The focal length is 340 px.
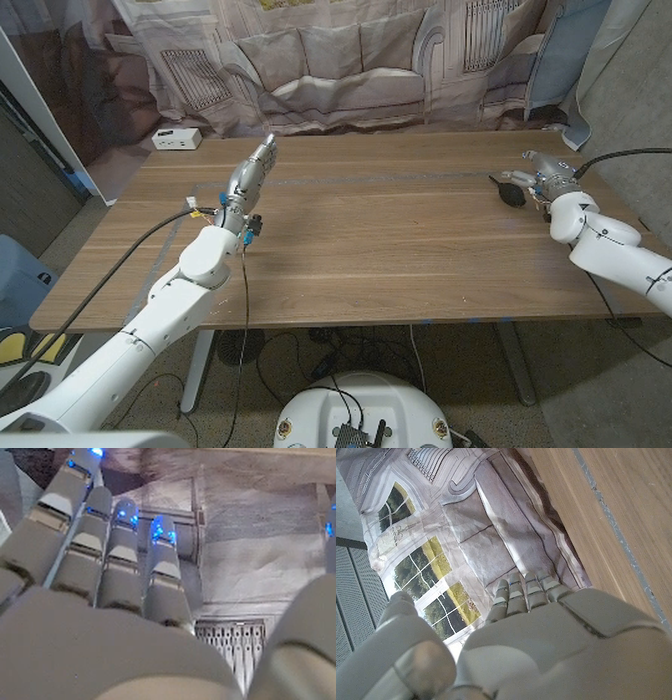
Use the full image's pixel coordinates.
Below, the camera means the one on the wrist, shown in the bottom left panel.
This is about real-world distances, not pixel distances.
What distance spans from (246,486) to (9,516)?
0.356 meters

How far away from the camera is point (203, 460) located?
0.525 m

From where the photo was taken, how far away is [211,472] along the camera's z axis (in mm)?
522

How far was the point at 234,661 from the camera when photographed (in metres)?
0.496

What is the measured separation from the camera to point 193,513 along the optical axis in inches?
20.66

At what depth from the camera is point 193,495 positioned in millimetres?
527

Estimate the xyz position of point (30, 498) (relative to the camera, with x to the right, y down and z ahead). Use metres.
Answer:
(-0.231, -0.118, 0.549)

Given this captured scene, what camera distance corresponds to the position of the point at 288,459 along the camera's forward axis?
0.510m

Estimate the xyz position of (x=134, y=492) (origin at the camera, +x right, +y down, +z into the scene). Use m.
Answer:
(-0.057, -0.130, 0.563)

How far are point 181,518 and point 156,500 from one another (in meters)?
0.054

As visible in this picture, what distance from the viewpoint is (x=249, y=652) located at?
19.32 inches

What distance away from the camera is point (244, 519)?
503 millimetres

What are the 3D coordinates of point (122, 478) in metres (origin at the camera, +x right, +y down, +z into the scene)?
(-0.078, -0.152, 0.561)

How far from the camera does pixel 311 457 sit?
50.3cm
